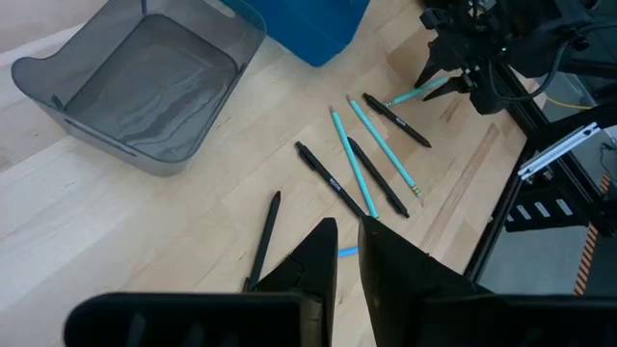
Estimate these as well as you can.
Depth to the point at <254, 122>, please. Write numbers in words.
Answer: thirty-nine centimetres
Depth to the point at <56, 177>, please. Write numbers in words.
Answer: twenty-nine centimetres
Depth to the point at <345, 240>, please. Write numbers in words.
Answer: forty centimetres
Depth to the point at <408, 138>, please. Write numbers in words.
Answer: fifty centimetres
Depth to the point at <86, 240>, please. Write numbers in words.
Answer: twenty-eight centimetres
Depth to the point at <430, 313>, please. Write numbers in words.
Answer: five centimetres
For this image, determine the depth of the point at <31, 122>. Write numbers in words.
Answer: twenty-nine centimetres
